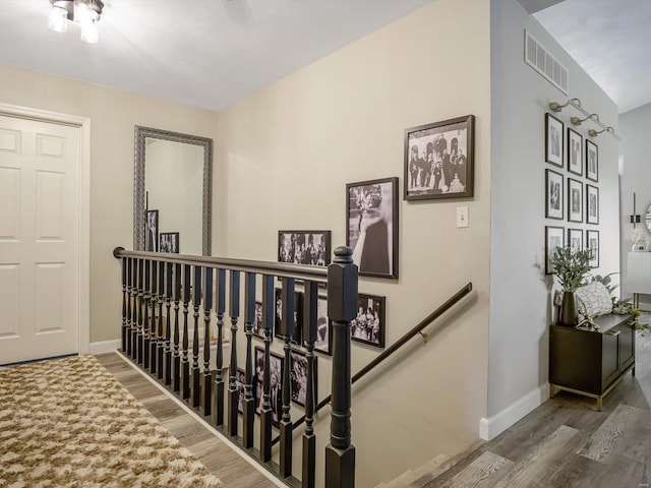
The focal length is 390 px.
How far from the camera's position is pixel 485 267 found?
2125mm

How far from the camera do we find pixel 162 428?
1.98 m

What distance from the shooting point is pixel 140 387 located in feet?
8.39

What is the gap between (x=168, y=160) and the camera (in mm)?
4023

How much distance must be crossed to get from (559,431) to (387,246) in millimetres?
1458

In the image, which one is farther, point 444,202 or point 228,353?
point 228,353

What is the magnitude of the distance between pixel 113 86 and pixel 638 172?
23.1 feet

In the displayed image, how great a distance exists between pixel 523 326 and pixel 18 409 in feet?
9.95

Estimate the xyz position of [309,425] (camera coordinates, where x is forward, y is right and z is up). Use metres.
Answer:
(1.44, -0.06, -0.68)

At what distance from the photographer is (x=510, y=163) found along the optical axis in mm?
2314

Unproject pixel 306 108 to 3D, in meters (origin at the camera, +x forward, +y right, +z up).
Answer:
(3.35, -0.16, 1.17)

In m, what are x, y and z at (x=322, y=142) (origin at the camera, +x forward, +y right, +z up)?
(3.18, -0.02, 0.83)

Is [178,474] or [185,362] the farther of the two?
[185,362]

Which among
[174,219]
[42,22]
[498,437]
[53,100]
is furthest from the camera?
[174,219]

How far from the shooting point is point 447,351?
7.50ft

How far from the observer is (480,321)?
214 centimetres

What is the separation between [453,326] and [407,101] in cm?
146

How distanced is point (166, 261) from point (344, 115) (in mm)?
1679

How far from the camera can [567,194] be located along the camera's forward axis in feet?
9.91

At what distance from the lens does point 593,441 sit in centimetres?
208

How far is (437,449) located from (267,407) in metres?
1.21

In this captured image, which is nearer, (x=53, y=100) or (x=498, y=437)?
(x=498, y=437)

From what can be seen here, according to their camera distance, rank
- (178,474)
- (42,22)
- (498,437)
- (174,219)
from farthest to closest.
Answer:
(174,219)
(42,22)
(498,437)
(178,474)
